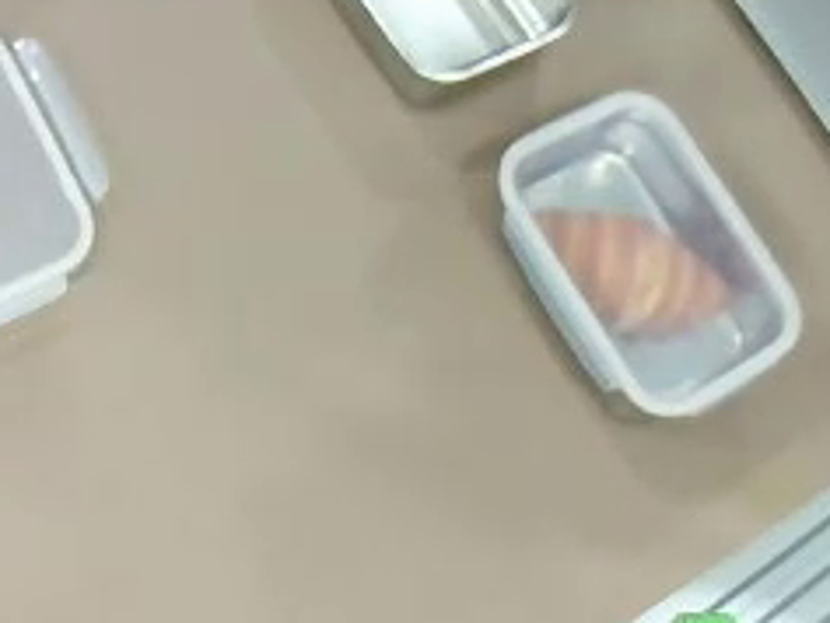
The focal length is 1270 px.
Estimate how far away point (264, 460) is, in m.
0.723
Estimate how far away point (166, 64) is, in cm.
80.1
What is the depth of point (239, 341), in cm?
74.6
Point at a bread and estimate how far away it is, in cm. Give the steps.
Location: (635, 274)
Endpoints: (575, 211), (692, 327)
Size in pixels = √((692 - 575)² + (327 - 211)²) = 165 px
True size ≈ 10.5 cm
Depth = focal length · true size / size in pixels = 1270 · 10.5 / 165 = 80.8 cm
